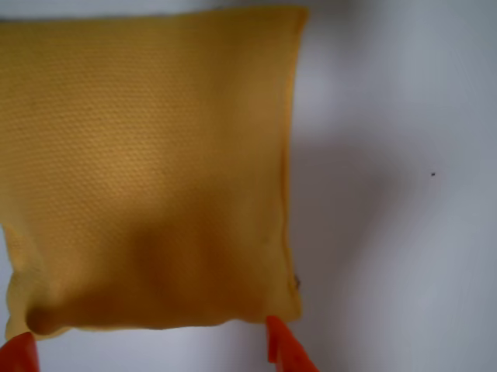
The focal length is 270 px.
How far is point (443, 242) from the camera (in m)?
0.11
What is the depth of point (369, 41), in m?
0.09
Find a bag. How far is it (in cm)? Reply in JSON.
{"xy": [148, 163], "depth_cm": 7.6}
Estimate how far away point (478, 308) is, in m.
0.12
